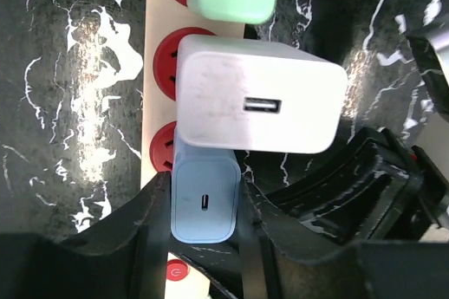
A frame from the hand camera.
The white plug at <250, 94> sits, compared with the socket at <165, 57>, to the right in the photo.
toward the socket at <165, 57>, the camera-relative depth direction for the white plug at <250, 94>: farther
